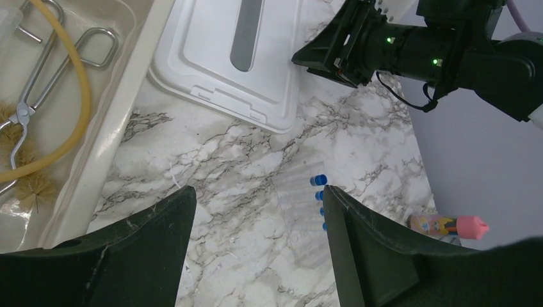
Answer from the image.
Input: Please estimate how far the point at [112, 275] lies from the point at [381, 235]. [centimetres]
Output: 7.4 centimetres.
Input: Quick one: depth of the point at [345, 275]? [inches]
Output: 4.2 inches.
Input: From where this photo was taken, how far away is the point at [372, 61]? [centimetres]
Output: 33.5 centimetres.
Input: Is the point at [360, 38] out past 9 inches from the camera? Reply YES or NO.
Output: YES.
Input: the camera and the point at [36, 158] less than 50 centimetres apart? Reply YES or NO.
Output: YES.
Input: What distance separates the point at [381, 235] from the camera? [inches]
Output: 3.2 inches.
